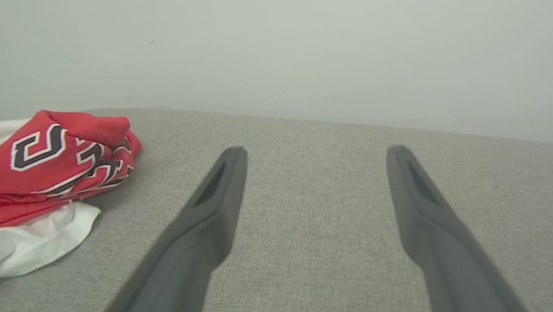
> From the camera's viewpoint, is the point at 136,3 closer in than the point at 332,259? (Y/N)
N
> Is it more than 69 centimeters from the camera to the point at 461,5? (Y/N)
N
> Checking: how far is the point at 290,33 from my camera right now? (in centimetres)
60.7 centimeters
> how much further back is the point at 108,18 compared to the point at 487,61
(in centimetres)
8.9 centimeters
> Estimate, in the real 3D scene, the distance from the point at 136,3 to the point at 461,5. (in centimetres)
55.4 centimeters
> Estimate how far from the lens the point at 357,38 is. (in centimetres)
59.0 centimeters
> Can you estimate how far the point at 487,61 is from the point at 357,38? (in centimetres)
23.5 centimeters
